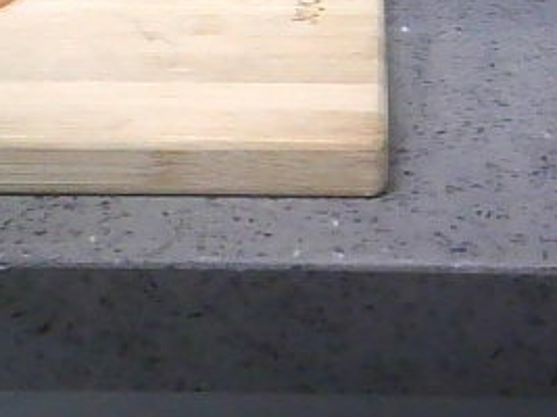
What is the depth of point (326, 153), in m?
0.267
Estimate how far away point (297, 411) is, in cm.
28.6
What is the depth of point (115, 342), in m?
0.255
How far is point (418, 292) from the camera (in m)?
0.248
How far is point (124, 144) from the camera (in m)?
0.265
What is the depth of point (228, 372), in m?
0.258
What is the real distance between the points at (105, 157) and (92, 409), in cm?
7.5
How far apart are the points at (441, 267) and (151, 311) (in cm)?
7.1
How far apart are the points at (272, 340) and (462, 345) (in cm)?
4.7
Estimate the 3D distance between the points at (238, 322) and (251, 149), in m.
0.044
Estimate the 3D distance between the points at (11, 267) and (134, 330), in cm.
3.3
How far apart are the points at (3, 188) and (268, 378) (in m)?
0.085
